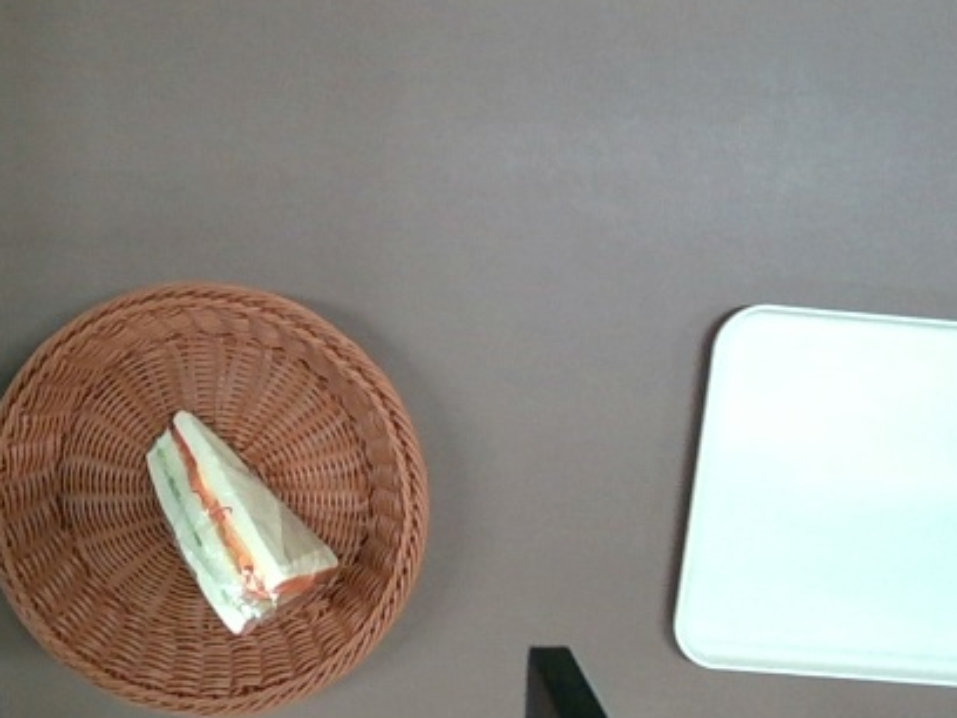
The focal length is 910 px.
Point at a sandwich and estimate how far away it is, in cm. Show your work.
Position in the image: (235, 522)
Opposite edges: (185, 560), (261, 484)
Apparent size = sqrt((261 - 185)**2 + (560 - 484)**2) = 107 px
Physical size ~ 6.8 cm
Distance from the camera = focal length * physical size / apparent size = 910 * 6.8 / 107 = 57.8 cm
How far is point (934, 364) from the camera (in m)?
0.63
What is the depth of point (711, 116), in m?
0.61
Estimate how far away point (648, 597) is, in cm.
65.7
